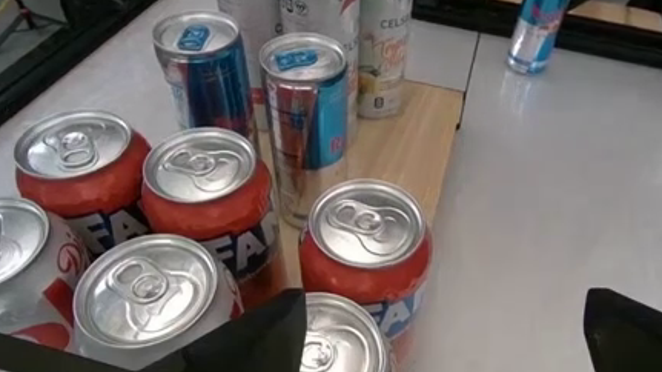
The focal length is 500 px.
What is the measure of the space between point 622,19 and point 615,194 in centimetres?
39.4

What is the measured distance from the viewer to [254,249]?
271mm

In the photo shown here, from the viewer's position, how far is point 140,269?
0.718 feet

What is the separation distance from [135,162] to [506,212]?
1.101ft

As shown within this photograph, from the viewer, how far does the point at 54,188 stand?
0.856 ft

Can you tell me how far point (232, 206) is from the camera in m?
0.252

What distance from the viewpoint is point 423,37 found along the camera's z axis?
69.1 centimetres

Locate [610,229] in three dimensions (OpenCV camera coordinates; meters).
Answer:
(0.272, 0.042, 0.451)

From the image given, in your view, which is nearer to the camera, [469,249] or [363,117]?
[469,249]

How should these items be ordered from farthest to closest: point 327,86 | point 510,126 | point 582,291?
point 510,126 → point 582,291 → point 327,86

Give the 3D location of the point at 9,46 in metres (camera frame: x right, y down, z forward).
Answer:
(-1.330, -0.576, 2.309)

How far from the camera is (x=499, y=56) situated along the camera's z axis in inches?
26.08

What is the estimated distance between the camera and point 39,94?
59.0 cm

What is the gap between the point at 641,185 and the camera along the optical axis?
0.491m

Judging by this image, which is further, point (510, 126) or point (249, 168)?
point (510, 126)

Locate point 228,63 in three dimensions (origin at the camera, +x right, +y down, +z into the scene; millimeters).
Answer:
(-63, -76, 327)

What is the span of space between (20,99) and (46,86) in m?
0.036

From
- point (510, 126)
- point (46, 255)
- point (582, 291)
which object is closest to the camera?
point (46, 255)

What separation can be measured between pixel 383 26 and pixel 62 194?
0.261 meters

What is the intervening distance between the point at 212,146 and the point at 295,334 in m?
0.190

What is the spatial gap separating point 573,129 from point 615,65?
17.8cm

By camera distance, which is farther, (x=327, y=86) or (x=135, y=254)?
(x=327, y=86)

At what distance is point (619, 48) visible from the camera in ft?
2.133
